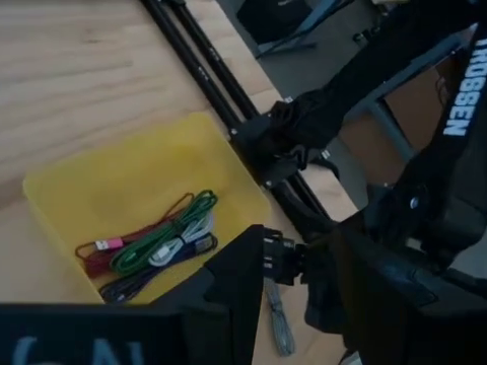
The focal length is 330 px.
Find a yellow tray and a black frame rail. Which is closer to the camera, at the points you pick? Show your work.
Yellow tray: at (106, 192), depth ≈ 42.1 cm
Black frame rail: at (302, 207), depth ≈ 58.0 cm
Depths: 42.1 < 58.0
Closer to the camera: yellow tray
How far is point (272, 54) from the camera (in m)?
2.183
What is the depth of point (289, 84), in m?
2.161
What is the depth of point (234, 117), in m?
0.590
